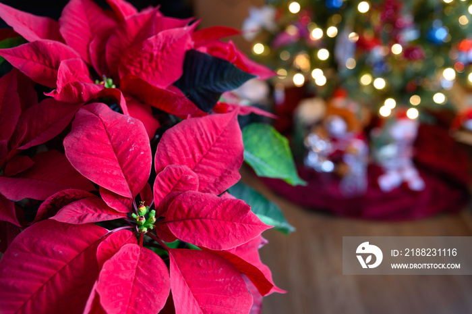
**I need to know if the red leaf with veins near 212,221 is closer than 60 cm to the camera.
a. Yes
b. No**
a

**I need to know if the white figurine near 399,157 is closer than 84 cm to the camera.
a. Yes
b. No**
b

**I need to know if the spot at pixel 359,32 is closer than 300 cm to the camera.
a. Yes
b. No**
a

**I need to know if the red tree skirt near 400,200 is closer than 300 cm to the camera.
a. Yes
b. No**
a

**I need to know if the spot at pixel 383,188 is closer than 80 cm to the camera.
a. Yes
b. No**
b

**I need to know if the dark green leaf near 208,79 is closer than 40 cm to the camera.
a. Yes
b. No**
b

